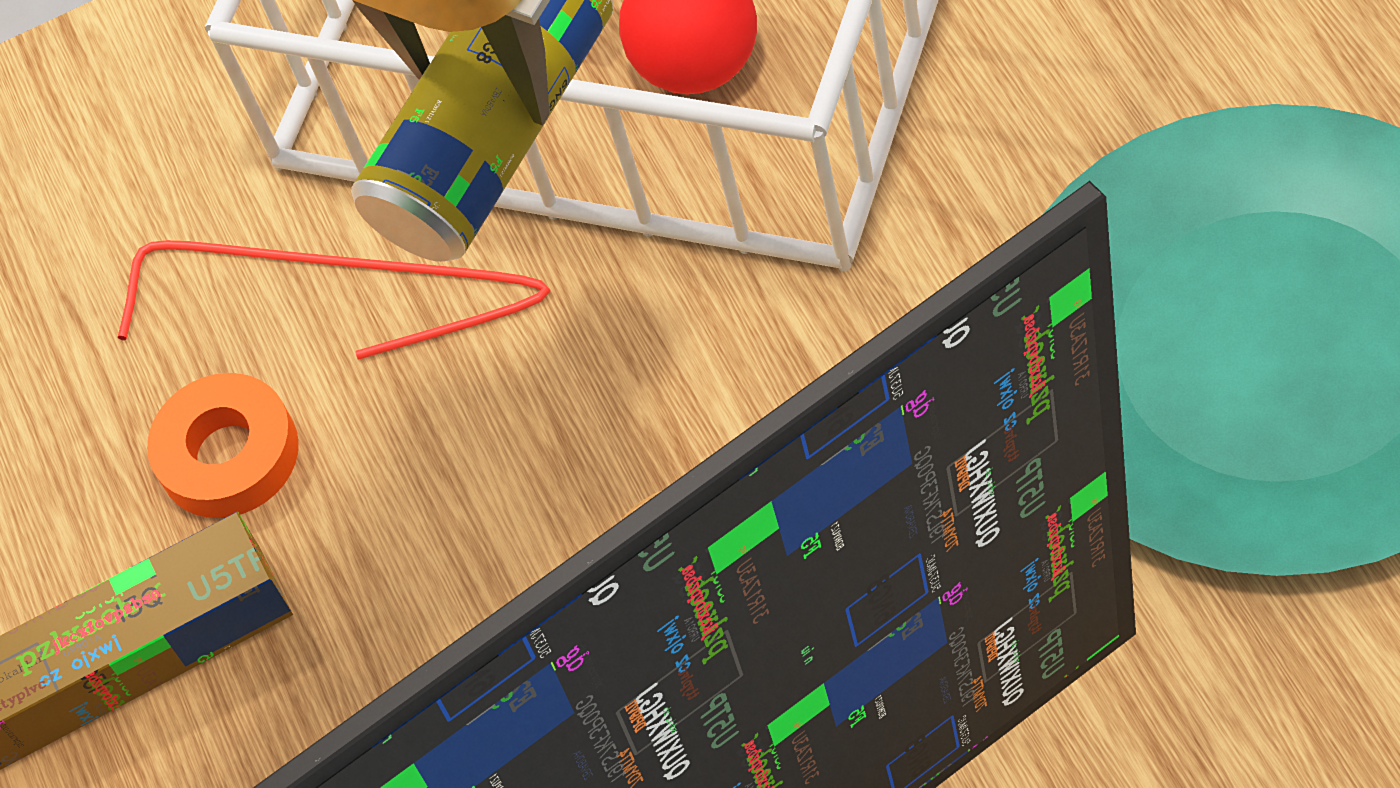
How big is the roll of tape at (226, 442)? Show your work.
Actual span ~ 7.0 cm
Edges: (161, 482), (285, 408)
Apparent span = sqrt((285 - 161)**2 + (482 - 408)**2) = 144 px
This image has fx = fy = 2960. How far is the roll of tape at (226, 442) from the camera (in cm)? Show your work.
Distance from the camera = focal length * actual span / apparent span = 2960 * 7.0 / 144 = 143.9 cm
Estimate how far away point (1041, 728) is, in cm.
131.7
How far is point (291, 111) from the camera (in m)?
1.54
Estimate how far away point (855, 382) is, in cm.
90.5
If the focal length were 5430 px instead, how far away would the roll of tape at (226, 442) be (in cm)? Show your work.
Distance from the camera = focal length * actual span / apparent span = 5430 * 7.0 / 144 = 264.0 cm
